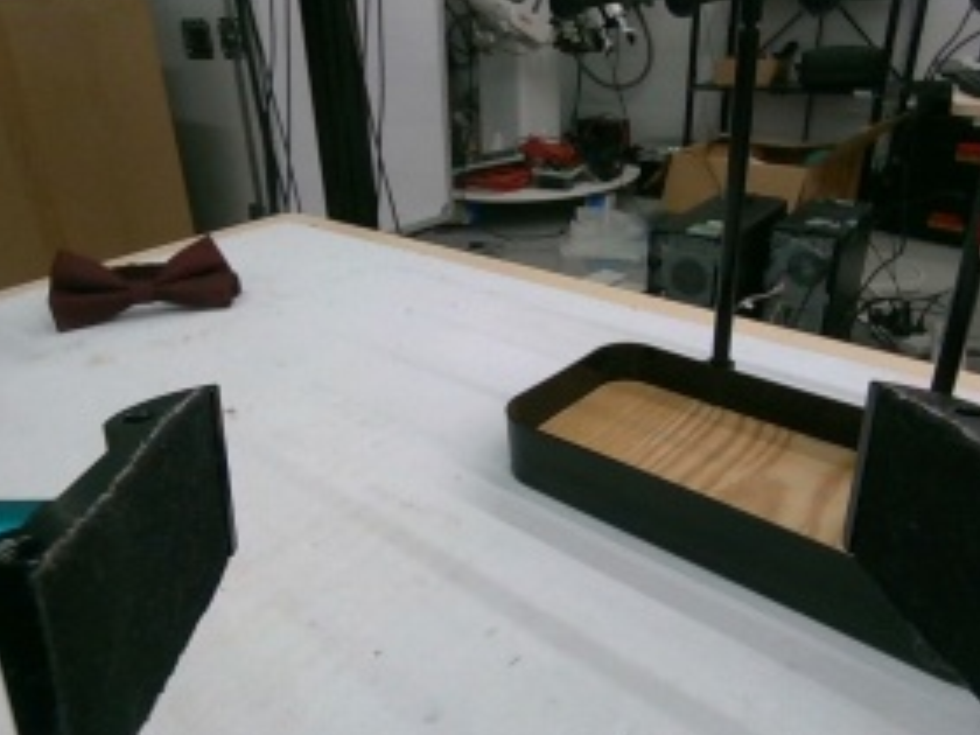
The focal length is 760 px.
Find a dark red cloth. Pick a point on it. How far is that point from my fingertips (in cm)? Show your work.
Where the fingertips would meet: at (520, 451), depth ≈ 11.2 cm
Dark red cloth: at (96, 288), depth ≈ 51.5 cm
Forward = object depth - fingertip depth = 51.5 - 11.2 = 40.3 cm
Right of the fingertips ≈ -25.6 cm
Down from the fingertips ≈ -8.1 cm
Total distance = √(forward² + right² + down²) = √(40.3² + (-25.6)² + (-8.1)²) = 48.4 cm
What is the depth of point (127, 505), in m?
0.073
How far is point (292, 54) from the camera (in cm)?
145.9
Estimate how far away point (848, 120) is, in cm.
272.3
